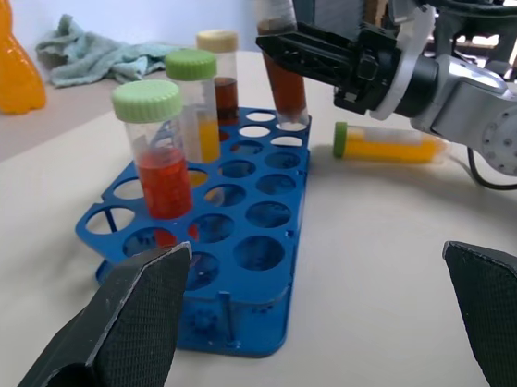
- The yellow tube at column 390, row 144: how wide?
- Close to 33 millimeters.
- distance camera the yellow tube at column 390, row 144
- Somewhere near 361 millimeters.
